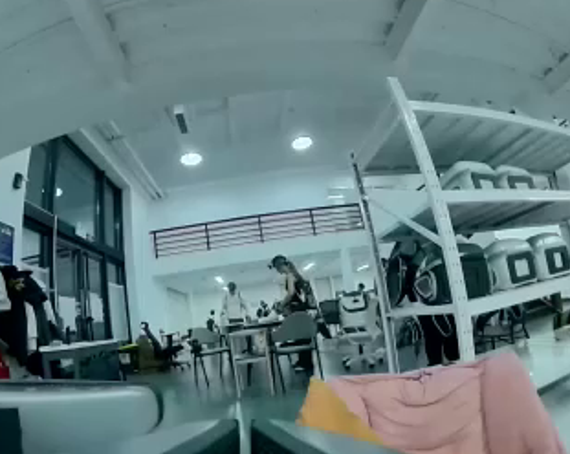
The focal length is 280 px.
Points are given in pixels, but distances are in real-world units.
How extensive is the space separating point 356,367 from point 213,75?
321.5 centimetres

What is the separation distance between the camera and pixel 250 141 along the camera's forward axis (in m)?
6.133

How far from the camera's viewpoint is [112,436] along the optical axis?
0.240ft

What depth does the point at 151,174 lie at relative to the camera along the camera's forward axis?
615.7 centimetres

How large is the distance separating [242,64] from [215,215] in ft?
15.624

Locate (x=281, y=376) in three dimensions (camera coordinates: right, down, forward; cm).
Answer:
(-0.6, 149.4, 251.6)

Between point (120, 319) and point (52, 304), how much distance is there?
1940 millimetres

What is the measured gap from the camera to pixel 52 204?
3416 millimetres

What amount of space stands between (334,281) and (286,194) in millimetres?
2300

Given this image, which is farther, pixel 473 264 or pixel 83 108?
pixel 83 108

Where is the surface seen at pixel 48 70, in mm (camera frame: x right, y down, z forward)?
(-1396, -1071, 1305)

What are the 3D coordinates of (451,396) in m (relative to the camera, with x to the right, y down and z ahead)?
(0.516, 0.471, 0.670)

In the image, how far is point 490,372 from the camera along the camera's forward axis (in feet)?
2.207

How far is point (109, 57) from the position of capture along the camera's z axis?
142.2 centimetres

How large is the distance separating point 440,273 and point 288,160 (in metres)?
5.846

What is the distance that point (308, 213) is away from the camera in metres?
6.500

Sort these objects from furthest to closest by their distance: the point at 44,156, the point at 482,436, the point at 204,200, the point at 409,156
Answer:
1. the point at 204,200
2. the point at 44,156
3. the point at 409,156
4. the point at 482,436

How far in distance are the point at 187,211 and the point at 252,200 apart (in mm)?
1523

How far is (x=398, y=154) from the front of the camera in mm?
1537

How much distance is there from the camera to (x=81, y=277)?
3.853 metres

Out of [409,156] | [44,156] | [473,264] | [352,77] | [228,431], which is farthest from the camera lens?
[44,156]

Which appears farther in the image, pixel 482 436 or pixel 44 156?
pixel 44 156

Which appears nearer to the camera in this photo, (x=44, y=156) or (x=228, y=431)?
(x=228, y=431)
